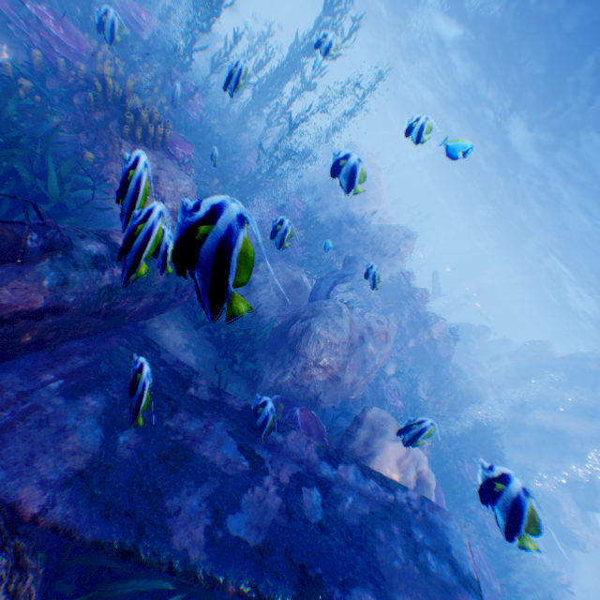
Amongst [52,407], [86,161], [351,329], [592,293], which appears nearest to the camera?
[52,407]

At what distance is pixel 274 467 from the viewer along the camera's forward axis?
3982 millimetres

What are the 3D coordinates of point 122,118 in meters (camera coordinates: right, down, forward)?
(-3.63, -3.70, 6.12)

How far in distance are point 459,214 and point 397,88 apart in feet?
80.5

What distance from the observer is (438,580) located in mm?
3588

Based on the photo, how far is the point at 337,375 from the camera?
24.7 feet

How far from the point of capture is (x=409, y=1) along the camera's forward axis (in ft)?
64.8

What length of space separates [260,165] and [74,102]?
228 inches

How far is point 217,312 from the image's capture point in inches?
55.9

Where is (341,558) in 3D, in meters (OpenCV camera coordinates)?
(0.47, 2.89, 3.35)

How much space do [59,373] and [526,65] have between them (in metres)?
20.6

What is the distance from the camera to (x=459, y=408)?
14102 millimetres

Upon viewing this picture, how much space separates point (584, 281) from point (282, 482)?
3053 cm

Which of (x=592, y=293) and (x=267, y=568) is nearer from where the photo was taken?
(x=267, y=568)

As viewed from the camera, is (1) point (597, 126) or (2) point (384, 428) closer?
(2) point (384, 428)

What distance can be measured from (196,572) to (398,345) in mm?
13111

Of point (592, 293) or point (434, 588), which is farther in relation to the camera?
point (592, 293)

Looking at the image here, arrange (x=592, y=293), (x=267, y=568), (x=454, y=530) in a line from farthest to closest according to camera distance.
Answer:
1. (x=592, y=293)
2. (x=454, y=530)
3. (x=267, y=568)

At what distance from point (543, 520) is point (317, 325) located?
22401mm

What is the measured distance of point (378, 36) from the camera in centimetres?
2948

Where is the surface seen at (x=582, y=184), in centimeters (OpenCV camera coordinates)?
(1505, -617, 1598)

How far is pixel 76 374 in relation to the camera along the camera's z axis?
3631 millimetres

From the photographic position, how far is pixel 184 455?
3.55m
